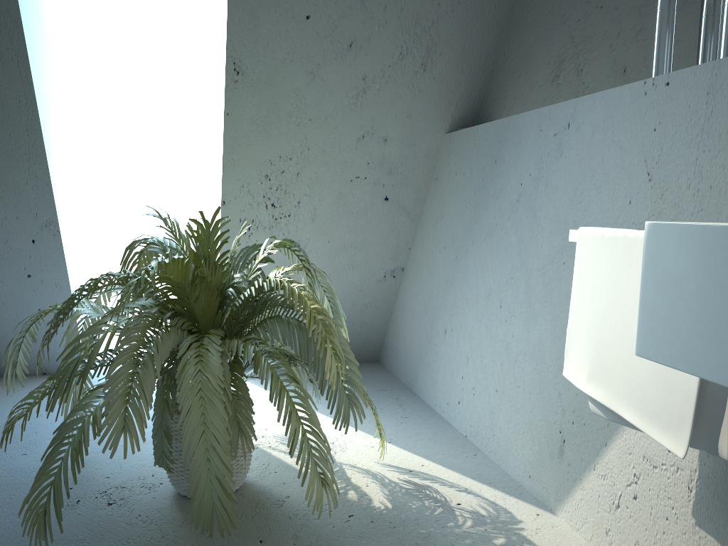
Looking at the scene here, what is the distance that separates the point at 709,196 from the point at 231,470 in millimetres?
1246

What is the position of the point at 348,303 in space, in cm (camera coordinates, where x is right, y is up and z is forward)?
(-8, -16, 334)

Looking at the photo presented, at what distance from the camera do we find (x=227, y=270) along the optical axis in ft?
6.20

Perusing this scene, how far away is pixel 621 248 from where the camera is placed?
1.29 meters

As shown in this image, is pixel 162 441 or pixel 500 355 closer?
pixel 162 441

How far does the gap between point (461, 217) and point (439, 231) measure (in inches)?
9.5

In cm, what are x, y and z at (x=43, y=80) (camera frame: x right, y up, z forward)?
(-121, 73, 239)

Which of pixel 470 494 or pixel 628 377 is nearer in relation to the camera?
pixel 628 377

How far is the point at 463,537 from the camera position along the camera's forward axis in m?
1.75

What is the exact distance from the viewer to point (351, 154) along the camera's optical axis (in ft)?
8.86

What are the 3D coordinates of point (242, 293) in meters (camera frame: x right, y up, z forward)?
(-0.35, -0.06, 1.85)

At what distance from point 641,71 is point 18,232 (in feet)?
7.94

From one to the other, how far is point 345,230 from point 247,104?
793mm

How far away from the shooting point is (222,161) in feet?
8.60

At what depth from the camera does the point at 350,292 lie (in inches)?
129

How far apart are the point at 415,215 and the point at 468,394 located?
93 centimetres

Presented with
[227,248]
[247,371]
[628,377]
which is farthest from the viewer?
[247,371]

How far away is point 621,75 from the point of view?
178cm

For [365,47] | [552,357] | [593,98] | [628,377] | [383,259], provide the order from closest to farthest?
[628,377]
[593,98]
[552,357]
[365,47]
[383,259]

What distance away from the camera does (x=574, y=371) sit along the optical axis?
1436 mm

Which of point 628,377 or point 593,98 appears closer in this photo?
point 628,377

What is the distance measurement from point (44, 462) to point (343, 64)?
1.70 meters

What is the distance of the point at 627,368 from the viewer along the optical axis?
4.17ft
